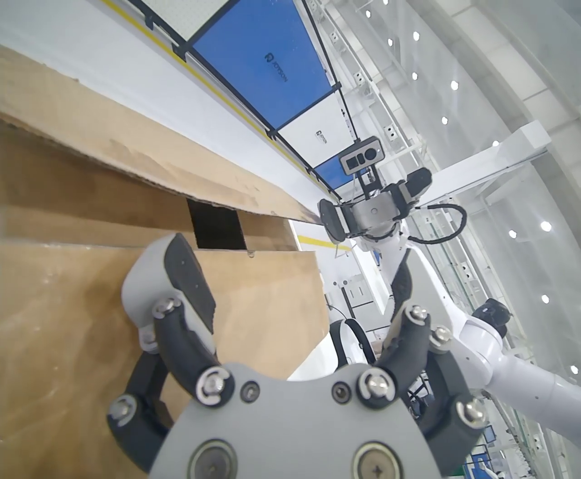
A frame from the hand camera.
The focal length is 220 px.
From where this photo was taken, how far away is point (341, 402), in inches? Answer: 2 in
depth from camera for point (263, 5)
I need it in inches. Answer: 66 in
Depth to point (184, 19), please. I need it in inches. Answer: 63 in
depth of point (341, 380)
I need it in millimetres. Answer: 61 mm
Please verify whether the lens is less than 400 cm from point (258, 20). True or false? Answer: true
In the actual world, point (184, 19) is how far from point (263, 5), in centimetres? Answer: 65 cm
